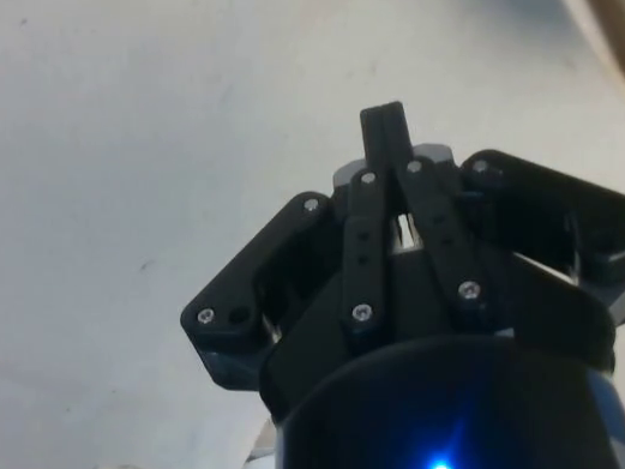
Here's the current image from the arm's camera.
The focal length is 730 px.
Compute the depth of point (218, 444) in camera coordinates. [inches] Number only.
30.3

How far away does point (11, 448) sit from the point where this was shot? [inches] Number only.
30.3

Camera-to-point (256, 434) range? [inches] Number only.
29.9

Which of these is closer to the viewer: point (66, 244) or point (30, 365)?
point (66, 244)

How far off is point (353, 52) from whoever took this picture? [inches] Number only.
19.0

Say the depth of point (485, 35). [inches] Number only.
18.8

